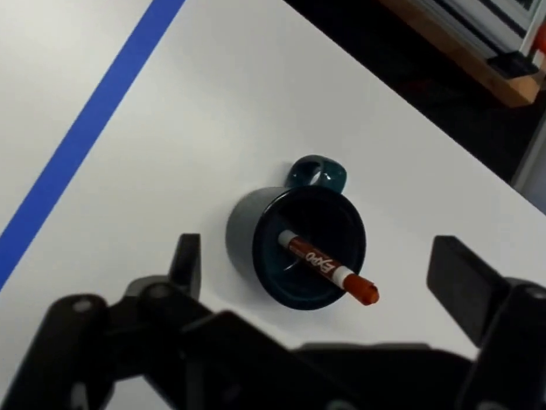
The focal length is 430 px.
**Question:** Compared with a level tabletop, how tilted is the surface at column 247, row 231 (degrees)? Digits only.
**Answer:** 88

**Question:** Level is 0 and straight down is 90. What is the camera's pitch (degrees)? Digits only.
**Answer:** 67

